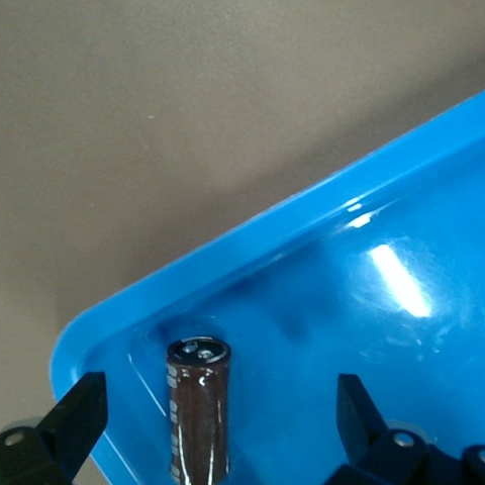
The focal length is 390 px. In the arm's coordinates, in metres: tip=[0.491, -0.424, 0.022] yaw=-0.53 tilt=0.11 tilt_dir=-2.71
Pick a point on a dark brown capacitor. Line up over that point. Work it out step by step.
Dark brown capacitor: at (197, 359)
Where the gripper would land: (223, 391)
Error right in the image ≈ -0.010 m
Error up in the image ≈ 0.014 m
Image right, in the arm's axes = (cos(yaw), sin(yaw)) = (cos(-0.53), sin(-0.53)) = (0.863, -0.506)
Image up, in the arm's axes = (-sin(yaw), cos(yaw)) = (0.506, 0.863)
Move = error right × image right + error up × image up = -0.010 × (0.863, -0.506) + 0.014 × (0.506, 0.863) = (-0.002, 0.017) m
Target = tip + move = (0.491, -0.424) + (-0.002, 0.017) = (0.489, -0.407) m
Distance to move = √((-0.002)² + 0.017²) = 0.017 m
Lined up before moving (within 0.02 m)? 0.017 < 0.02, so yes
